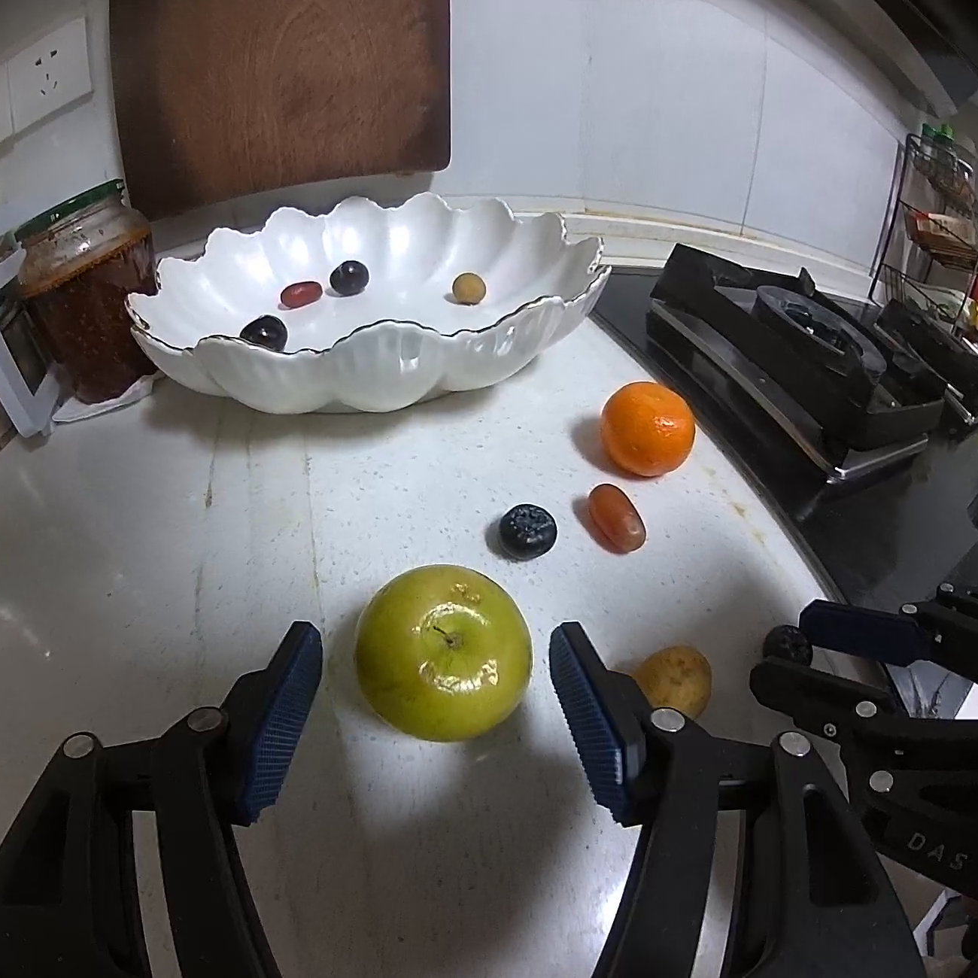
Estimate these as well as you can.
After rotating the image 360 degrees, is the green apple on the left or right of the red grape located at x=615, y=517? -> Left
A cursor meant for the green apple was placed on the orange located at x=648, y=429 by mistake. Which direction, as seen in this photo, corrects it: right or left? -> Left
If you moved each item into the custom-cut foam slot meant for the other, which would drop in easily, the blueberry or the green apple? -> The blueberry
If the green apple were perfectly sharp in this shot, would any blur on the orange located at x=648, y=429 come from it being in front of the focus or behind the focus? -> Behind the focus
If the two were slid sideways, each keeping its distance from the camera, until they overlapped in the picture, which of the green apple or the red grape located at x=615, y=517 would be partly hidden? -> The red grape
